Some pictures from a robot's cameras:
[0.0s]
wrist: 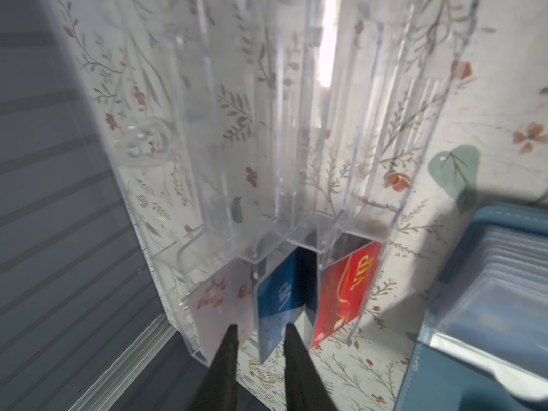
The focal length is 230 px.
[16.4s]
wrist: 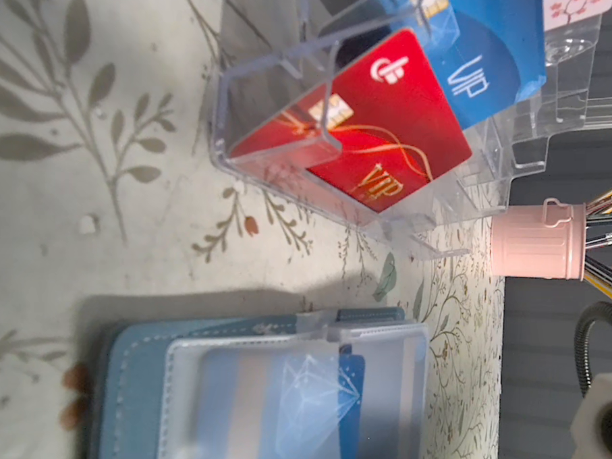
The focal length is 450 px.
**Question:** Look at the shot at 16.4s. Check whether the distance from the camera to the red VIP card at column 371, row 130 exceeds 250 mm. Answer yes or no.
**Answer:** No.

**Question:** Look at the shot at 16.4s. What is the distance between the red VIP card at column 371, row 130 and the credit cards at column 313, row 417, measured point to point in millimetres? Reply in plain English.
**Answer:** approx 78 mm

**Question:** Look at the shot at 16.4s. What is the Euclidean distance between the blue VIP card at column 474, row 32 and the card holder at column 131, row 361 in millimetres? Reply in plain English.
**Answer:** That's roughly 117 mm.

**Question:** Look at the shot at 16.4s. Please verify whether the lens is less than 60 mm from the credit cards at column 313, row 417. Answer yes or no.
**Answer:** No.

